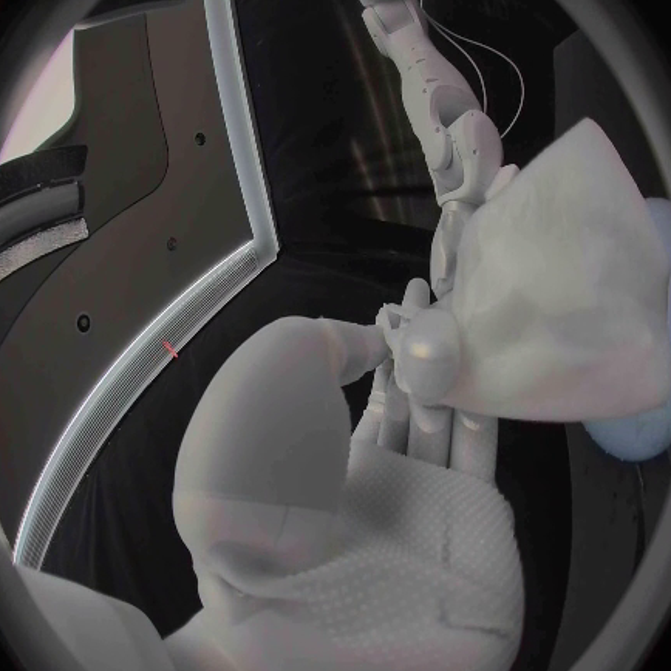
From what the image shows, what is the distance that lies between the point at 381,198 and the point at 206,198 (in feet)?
3.44

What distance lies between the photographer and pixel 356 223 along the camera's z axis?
1261 millimetres

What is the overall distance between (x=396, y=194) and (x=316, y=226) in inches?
23.08

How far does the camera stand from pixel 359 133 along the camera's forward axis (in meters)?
0.96

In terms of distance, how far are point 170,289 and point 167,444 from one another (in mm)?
687

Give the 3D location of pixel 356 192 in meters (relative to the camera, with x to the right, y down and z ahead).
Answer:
(0.128, -0.697, 1.165)

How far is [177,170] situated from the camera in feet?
2.74

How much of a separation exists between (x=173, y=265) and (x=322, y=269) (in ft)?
3.01

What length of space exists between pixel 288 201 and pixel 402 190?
82.3 cm

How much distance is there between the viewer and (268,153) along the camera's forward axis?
127.4cm

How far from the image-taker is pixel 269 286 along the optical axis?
1339 millimetres

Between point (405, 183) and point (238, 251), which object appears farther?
point (238, 251)

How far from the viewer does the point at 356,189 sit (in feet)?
3.79

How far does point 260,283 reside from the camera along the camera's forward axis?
139.9 centimetres

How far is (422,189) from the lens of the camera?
0.98 metres

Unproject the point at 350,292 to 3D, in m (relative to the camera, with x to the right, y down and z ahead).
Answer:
(0.080, -0.187, 1.136)

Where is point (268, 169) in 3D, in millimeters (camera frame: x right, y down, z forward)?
(-496, -1002, 1344)

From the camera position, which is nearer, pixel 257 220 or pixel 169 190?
pixel 169 190

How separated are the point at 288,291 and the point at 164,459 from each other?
0.98 meters

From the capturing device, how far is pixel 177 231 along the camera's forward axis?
930 millimetres

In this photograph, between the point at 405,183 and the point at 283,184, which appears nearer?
the point at 405,183
